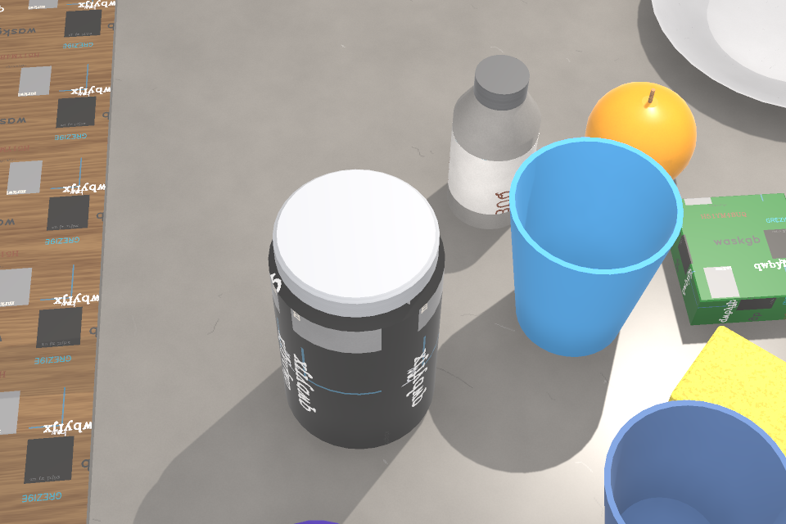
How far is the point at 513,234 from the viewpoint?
1.979 feet

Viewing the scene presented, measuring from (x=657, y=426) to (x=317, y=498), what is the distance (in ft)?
0.592

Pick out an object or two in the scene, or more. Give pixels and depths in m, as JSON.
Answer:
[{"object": "box", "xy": [733, 259], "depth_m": 0.673}, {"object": "jar", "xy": [357, 305], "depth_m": 0.514}]

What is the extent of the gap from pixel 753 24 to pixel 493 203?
262 mm

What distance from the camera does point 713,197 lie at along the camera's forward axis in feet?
2.291

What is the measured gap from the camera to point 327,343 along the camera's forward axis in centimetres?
53.8

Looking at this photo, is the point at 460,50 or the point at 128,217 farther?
the point at 460,50

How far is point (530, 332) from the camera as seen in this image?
26.05 inches

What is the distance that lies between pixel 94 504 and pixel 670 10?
498 mm

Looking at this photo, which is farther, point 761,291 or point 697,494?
point 761,291

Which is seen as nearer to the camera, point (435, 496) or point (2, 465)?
point (435, 496)

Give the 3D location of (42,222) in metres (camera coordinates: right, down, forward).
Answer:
(-0.440, -0.050, 1.466)

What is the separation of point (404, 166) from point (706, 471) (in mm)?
274

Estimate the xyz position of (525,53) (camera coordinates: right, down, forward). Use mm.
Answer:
(91, -143, 803)

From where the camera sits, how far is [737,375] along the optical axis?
0.614 meters

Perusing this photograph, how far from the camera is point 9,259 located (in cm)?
143.3

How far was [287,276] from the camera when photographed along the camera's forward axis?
521 millimetres

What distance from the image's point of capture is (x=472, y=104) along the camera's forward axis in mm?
652
